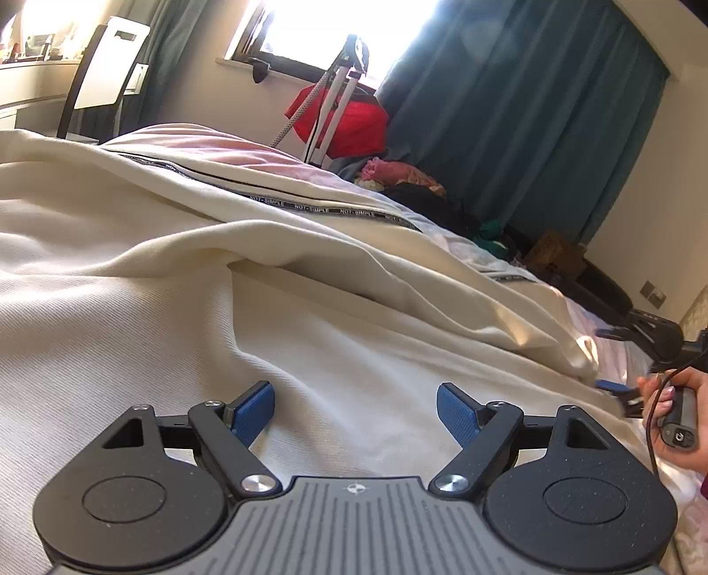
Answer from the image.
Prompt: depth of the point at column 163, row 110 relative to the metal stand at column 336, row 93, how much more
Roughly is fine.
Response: 15 in.

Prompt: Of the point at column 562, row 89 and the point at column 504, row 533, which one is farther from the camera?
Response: The point at column 562, row 89.

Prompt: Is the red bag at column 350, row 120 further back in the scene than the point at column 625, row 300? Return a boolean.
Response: False

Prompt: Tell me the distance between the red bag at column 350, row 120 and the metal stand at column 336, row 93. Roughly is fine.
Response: 8 in.

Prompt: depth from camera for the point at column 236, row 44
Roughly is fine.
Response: 47 in.

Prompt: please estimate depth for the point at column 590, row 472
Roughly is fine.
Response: 2 in.

